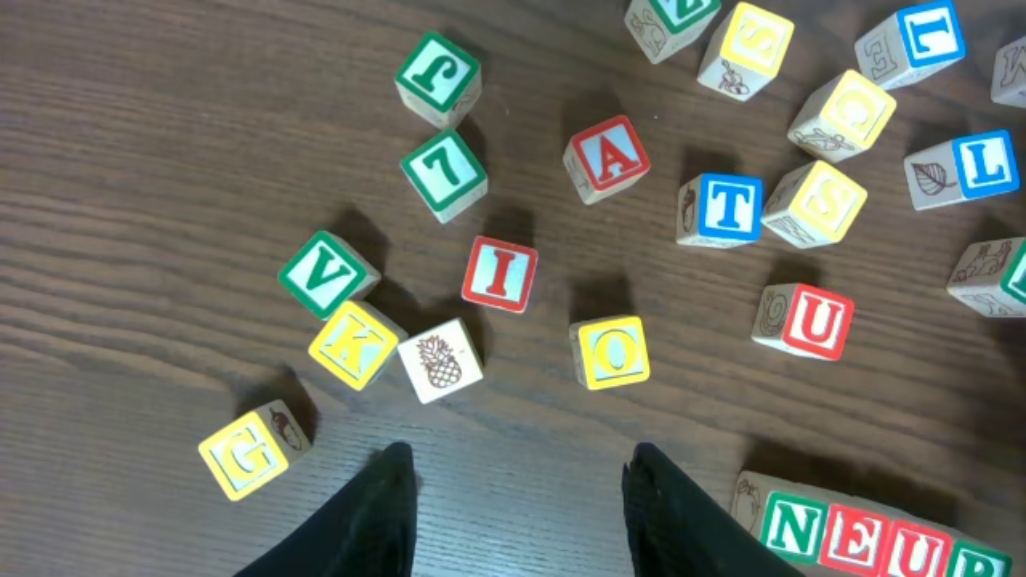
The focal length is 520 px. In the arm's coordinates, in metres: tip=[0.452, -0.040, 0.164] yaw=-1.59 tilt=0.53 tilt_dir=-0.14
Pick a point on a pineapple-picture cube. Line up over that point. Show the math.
Pineapple-picture cube: pixel (436, 353)
Spot straight below the gripper: (490, 378)
Offset right in the image ≈ -0.025 m
Offset up in the image ≈ 0.015 m
Image right, in the arm's axes = (cos(yaw), sin(yaw)) = (cos(-1.59), sin(-1.59)) = (-0.019, -1.000)
Image up, in the arm's axes = (-sin(yaw), cos(yaw)) = (1.000, -0.019)
Move = offset right * image right + offset up * image up = -0.025 * (-0.019, -1.000) + 0.015 * (1.000, -0.019) = (0.015, 0.025) m
Goal = tip + move = (0.452, -0.040) + (0.015, 0.025) = (0.467, -0.015) m
Length of the move = sqrt(0.015^2 + 0.025^2) = 0.029 m
Lined up already (within 0.02 m)? 0.029 >= 0.02, so no
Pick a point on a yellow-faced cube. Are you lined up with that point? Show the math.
Yellow-faced cube: pixel (606, 338)
Spot straight below the gripper: (490, 378)
Offset right in the image ≈ 0.052 m
Offset up in the image ≈ 0.021 m
Image right, in the arm's axes = (cos(yaw), sin(yaw)) = (cos(-1.59), sin(-1.59)) = (-0.019, -1.000)
Image up, in the arm's axes = (-sin(yaw), cos(yaw)) = (1.000, -0.019)
Move = offset right * image right + offset up * image up = 0.052 * (-0.019, -1.000) + 0.021 * (1.000, -0.019) = (0.020, -0.052) m
Goal = tip + move = (0.452, -0.040) + (0.020, -0.052) = (0.472, -0.092) m
Length of the move = sqrt(0.020^2 + (-0.052)^2) = 0.056 m
Lined up (within 0.02 m)? 0.056 >= 0.02, so no
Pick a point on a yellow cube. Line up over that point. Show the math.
Yellow cube: pixel (813, 205)
Spot straight below the gripper: (490, 378)
Offset right in the image ≈ 0.150 m
Offset up in the image ≈ 0.086 m
Image right, in the arm's axes = (cos(yaw), sin(yaw)) = (cos(-1.59), sin(-1.59)) = (-0.019, -1.000)
Image up, in the arm's axes = (-sin(yaw), cos(yaw)) = (1.000, -0.019)
Move = offset right * image right + offset up * image up = 0.150 * (-0.019, -1.000) + 0.086 * (1.000, -0.019) = (0.083, -0.152) m
Goal = tip + move = (0.452, -0.040) + (0.083, -0.152) = (0.535, -0.192) m
Length of the move = sqrt(0.083^2 + (-0.152)^2) = 0.173 m
Lined up already (within 0.02 m)? 0.173 >= 0.02, so no
